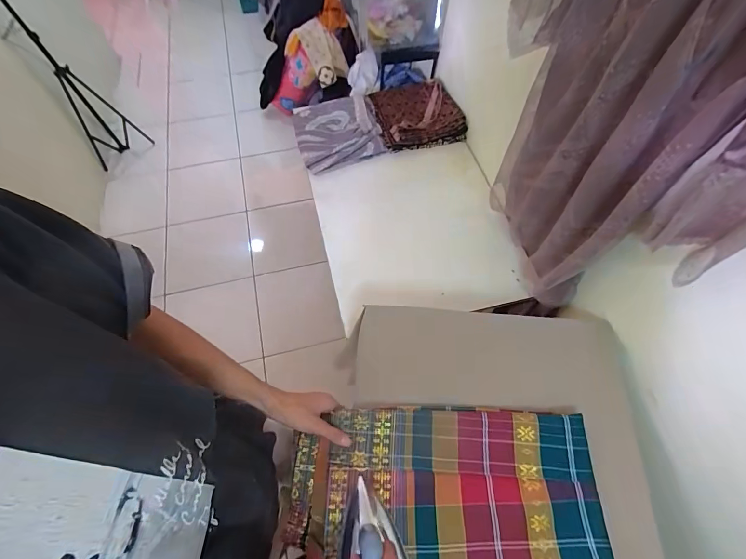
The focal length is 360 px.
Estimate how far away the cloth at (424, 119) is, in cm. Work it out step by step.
Edge pixels: (378, 124), (459, 107)
Real span ~ 26.5 cm
Span in the image = sqrt((459 - 378)**2 + (124 - 107)**2) = 83 px
Distance = focal length * real span / span in the image = 360 * 26.5 / 83 = 114.9 cm
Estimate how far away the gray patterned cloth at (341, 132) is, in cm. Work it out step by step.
Edge pixels: (297, 144), (377, 119)
Real span ~ 26.0 cm
Span in the image = sqrt((377 - 297)**2 + (144 - 119)**2) = 84 px
Distance = focal length * real span / span in the image = 360 * 26.0 / 84 = 111.4 cm
